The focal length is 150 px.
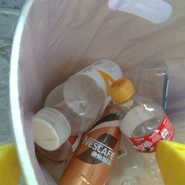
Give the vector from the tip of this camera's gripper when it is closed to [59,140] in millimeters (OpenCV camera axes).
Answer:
(-29, 9, 45)

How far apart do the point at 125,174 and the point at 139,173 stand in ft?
0.065

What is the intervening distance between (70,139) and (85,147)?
2.4 cm

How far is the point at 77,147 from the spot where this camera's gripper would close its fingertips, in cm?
12.3

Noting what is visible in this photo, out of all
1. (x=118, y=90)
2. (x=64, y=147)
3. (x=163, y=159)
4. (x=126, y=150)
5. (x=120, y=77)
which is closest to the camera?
(x=163, y=159)

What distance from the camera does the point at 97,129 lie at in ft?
0.700

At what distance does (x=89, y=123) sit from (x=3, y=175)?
0.126m

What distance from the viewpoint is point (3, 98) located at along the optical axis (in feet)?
1.060

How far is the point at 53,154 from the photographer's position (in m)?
0.201

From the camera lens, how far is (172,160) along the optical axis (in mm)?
77

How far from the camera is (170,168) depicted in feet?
0.258

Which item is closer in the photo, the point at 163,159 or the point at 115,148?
the point at 163,159

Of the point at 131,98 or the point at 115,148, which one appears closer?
the point at 131,98

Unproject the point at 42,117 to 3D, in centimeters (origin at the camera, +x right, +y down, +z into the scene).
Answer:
(-4.6, 2.3, 13.8)

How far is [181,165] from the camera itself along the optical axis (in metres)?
0.070

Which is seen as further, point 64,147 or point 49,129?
point 64,147

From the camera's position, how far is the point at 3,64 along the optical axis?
348mm

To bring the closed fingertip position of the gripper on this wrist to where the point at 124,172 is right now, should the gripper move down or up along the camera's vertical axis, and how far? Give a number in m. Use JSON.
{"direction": "down", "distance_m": 0.079}

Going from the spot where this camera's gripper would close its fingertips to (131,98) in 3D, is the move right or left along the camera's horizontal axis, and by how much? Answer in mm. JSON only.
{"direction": "right", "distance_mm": 47}

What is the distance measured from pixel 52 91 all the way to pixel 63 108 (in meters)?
0.030

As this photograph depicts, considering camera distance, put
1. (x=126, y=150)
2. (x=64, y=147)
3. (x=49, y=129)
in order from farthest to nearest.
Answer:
(x=126, y=150)
(x=64, y=147)
(x=49, y=129)

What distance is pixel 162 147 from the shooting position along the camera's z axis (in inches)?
3.39

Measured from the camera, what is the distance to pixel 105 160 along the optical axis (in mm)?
195

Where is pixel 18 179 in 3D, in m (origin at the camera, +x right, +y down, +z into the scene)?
(-0.042, 0.050, 0.084)

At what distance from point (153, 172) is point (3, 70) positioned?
357mm

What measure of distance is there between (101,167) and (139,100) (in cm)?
9.6

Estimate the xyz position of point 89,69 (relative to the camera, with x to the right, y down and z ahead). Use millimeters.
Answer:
(-4, -33, 213)
